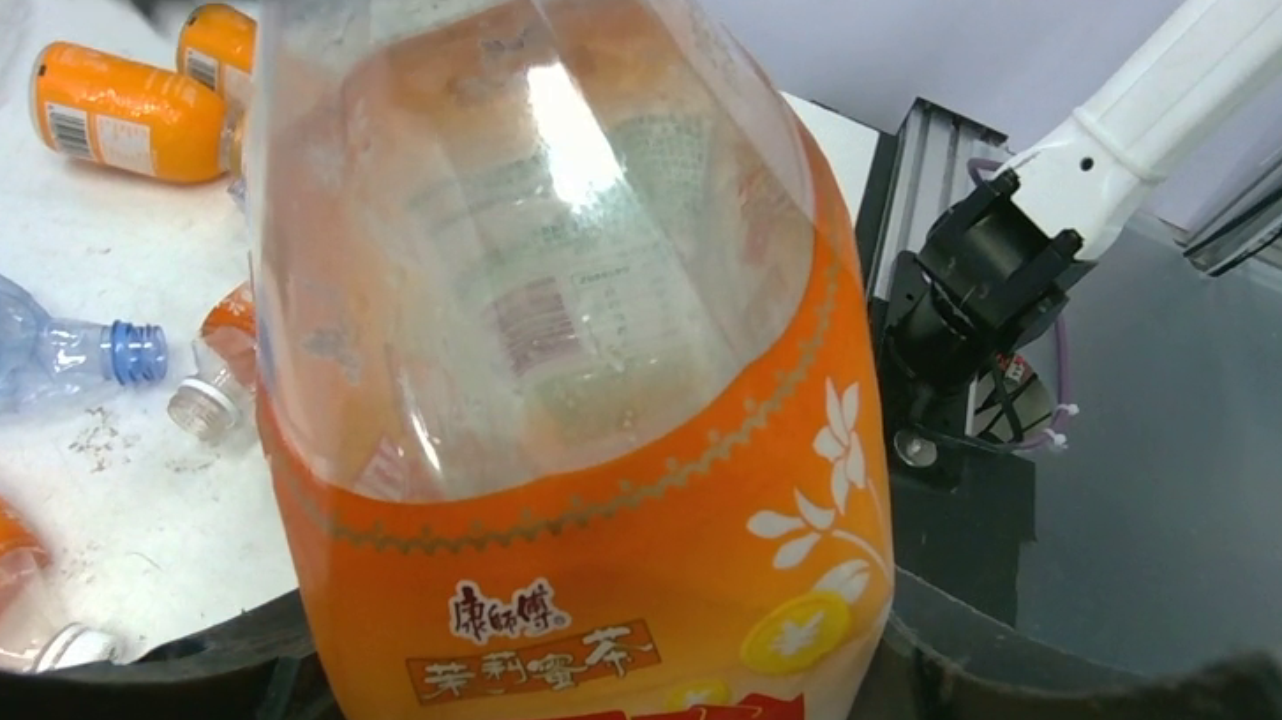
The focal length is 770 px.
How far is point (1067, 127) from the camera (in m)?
0.39
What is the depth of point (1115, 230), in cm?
39.6
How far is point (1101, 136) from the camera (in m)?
0.38
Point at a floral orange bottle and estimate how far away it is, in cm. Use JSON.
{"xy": [559, 300], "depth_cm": 6.5}
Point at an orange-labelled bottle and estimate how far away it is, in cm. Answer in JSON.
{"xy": [129, 115], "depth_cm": 42.8}
